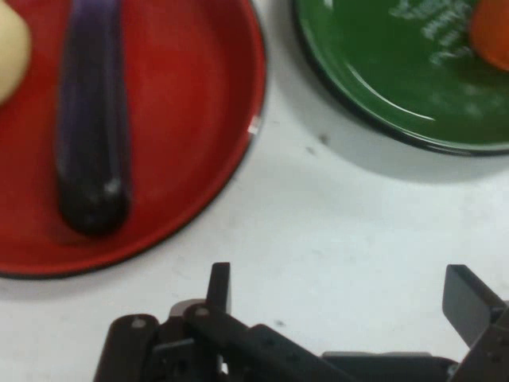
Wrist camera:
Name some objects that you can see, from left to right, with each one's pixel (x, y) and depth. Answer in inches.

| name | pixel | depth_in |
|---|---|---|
| pale yellow potato | [15, 37] | 11.2 |
| purple eggplant | [93, 153] | 10.6 |
| red plate | [195, 69] | 12.5 |
| green plate | [410, 68] | 12.6 |

